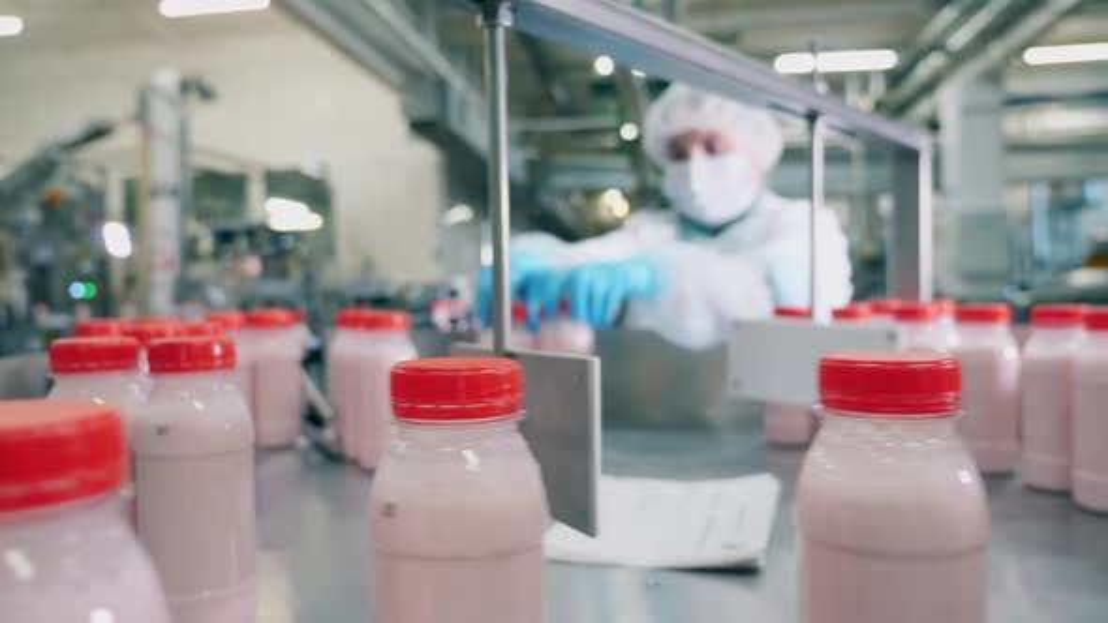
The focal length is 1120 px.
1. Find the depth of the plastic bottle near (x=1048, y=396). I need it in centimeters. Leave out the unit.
95.4
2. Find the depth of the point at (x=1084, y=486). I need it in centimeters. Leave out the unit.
91.3
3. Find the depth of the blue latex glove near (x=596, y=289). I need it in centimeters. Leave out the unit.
131.2
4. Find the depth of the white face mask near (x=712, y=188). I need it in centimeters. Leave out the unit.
166.2
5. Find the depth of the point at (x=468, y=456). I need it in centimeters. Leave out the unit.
62.2
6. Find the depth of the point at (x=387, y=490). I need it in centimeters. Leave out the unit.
62.4
